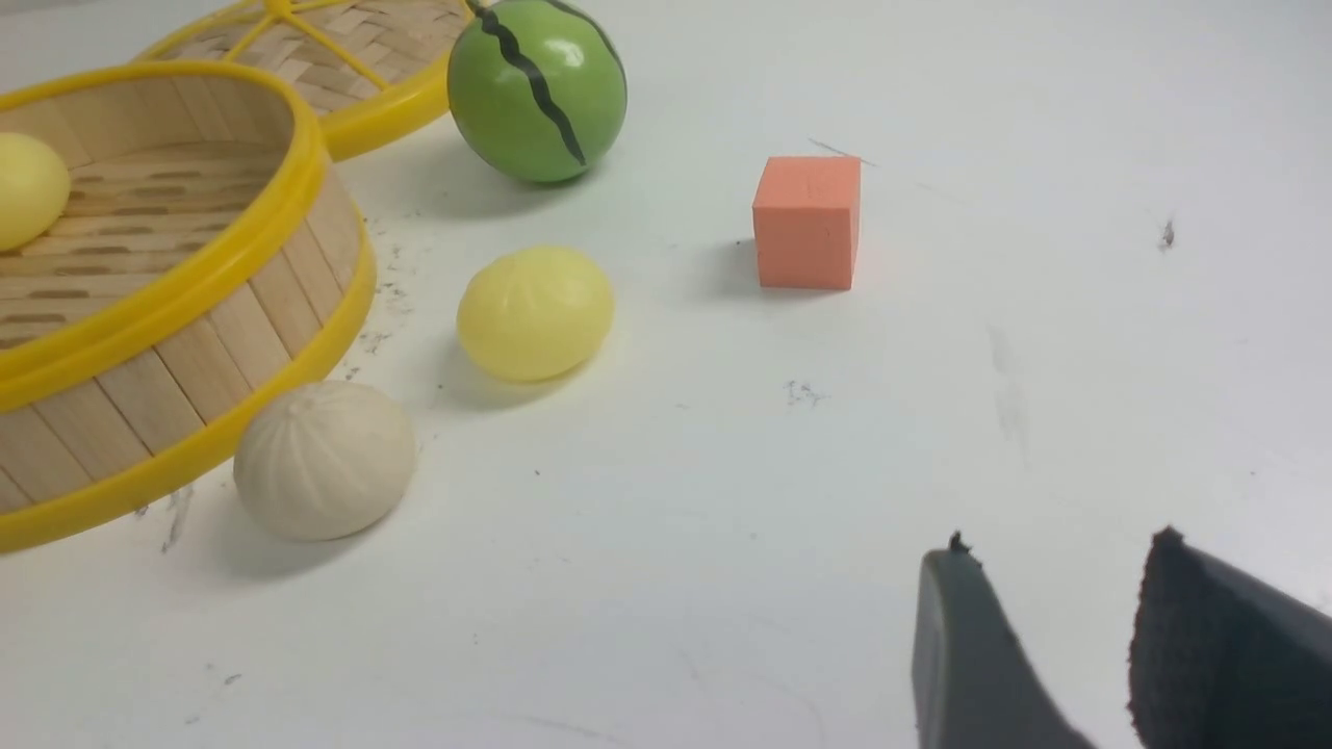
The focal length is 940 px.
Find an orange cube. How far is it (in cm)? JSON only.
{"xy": [809, 220], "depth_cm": 31.8}
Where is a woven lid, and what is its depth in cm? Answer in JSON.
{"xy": [311, 52], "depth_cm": 48.7}
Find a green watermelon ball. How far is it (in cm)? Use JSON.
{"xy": [536, 87], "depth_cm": 36.7}
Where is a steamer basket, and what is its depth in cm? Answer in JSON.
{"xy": [156, 386], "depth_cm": 29.6}
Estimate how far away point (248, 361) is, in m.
0.318
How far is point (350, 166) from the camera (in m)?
0.462
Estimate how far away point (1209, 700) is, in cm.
9.1
